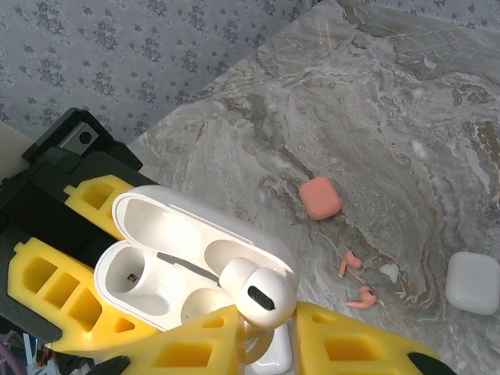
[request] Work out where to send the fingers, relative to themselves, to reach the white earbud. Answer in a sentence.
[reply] The displacement from the fingertips to the white earbud in the end-effector frame is 2 mm to the left, 16 mm up and 7 mm back.
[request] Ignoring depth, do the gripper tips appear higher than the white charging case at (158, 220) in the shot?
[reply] No.
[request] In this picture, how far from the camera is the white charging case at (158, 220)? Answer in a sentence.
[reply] The distance between the lens and the white charging case at (158, 220) is 97 mm.
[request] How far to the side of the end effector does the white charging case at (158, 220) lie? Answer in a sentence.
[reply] Laterally, the white charging case at (158, 220) lies away from the gripper tips by 33 mm to the left.
